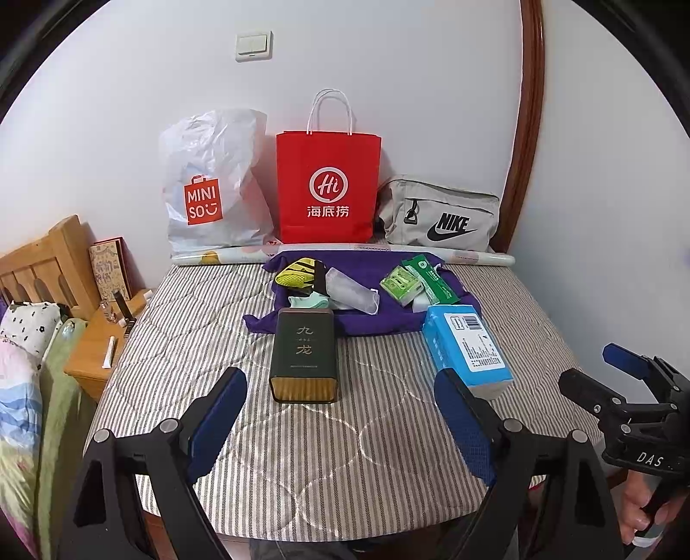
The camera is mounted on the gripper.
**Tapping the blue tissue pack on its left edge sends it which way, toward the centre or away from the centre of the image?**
away from the centre

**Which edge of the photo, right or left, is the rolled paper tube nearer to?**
right

